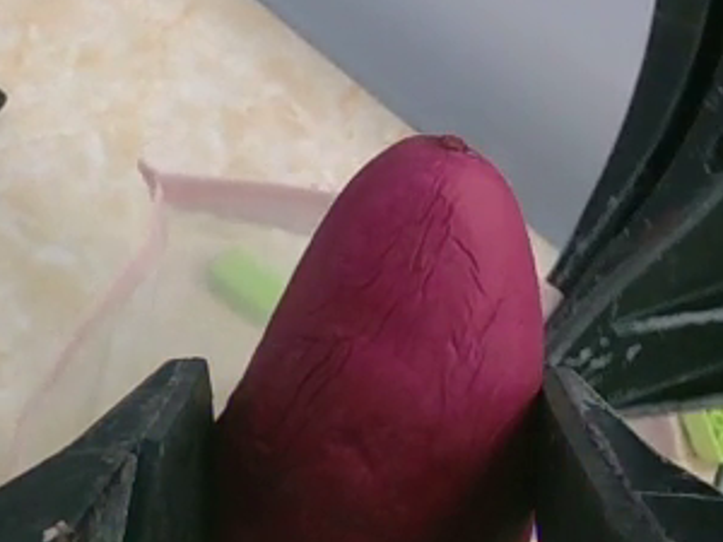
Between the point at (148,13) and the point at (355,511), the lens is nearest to the point at (355,511).
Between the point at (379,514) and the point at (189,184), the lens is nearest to the point at (379,514).
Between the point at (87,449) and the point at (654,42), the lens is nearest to the point at (87,449).
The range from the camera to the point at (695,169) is 0.218 m.
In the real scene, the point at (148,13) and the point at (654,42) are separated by 0.548 m, point to point.
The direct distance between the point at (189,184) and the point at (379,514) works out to 0.547 m.
